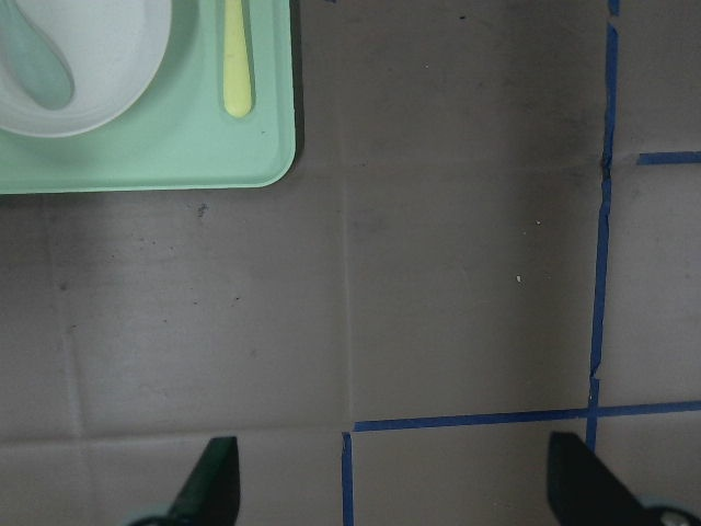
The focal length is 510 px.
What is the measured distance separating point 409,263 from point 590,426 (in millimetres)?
237

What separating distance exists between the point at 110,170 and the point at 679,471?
0.60 meters

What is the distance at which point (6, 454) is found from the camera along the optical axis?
1.500 ft

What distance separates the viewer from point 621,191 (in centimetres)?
44.3

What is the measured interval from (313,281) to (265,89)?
165 millimetres

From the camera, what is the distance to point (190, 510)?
0.362ft

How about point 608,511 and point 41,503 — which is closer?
point 608,511

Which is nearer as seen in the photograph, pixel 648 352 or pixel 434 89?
pixel 434 89

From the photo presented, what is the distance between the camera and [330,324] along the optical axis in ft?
1.48

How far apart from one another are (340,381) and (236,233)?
0.530 feet

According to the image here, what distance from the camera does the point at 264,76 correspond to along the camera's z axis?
1.358 ft

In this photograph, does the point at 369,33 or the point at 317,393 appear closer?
the point at 369,33

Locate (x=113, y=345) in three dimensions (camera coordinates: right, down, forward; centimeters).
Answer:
(-20.9, 7.1, 44.6)

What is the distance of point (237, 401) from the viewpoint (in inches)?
18.12

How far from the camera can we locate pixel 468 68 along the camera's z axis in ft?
1.38

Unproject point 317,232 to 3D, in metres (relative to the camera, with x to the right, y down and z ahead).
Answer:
(-0.030, -0.028, 0.438)

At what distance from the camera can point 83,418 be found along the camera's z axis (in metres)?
0.46

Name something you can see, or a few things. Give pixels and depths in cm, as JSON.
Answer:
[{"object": "fork", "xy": [236, 56], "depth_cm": 40.6}, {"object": "plate", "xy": [111, 67], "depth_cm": 40.4}]
